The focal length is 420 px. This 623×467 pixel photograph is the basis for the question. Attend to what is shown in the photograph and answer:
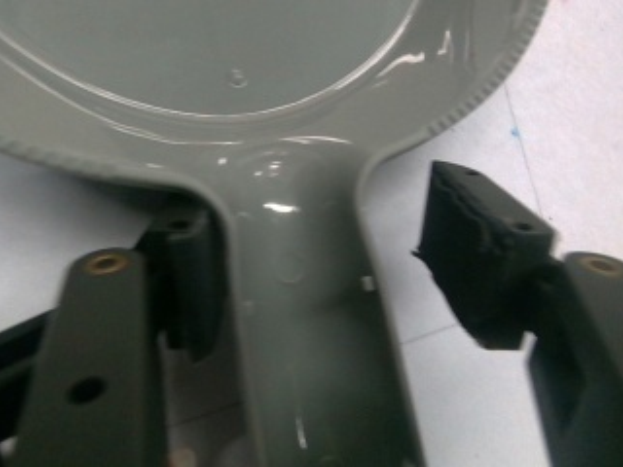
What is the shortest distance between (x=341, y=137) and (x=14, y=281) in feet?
0.263

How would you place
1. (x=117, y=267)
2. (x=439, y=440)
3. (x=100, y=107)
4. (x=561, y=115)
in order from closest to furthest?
1. (x=117, y=267)
2. (x=100, y=107)
3. (x=439, y=440)
4. (x=561, y=115)

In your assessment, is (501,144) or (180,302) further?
(501,144)

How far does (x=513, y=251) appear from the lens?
71mm

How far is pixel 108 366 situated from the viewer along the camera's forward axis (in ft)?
0.158

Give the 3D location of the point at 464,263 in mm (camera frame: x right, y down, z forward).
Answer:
(30, 6, 83)

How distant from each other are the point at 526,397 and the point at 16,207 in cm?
14.2

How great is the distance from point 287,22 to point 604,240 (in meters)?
0.118

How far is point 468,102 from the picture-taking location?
0.099 metres

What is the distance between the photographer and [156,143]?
9.3 centimetres

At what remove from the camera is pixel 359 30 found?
0.120 meters

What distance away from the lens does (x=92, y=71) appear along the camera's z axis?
9.4cm

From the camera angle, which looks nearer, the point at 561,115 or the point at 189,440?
the point at 189,440

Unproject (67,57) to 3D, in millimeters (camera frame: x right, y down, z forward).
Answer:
(-55, -39, 93)

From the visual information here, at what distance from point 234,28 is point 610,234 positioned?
130 mm

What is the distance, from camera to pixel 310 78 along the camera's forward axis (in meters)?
0.115

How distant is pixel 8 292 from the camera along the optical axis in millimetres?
90
